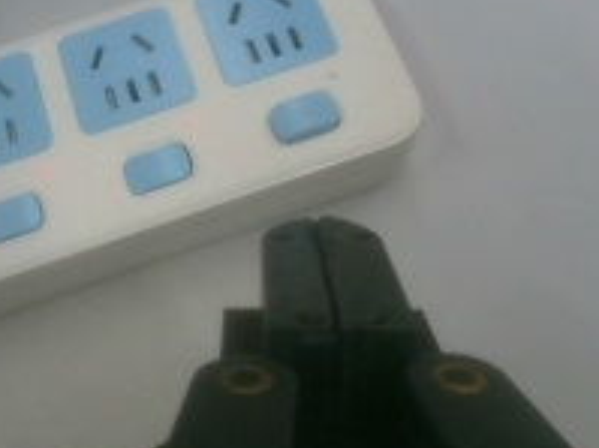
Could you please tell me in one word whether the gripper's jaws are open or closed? Closed
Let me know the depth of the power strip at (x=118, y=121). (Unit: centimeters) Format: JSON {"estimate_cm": 18}
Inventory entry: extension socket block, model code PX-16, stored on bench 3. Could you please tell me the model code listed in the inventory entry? The model code listed is PX-16.
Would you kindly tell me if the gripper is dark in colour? Yes, it's dark.
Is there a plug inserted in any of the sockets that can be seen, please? No, the sockets in view have nothing plugged into them.
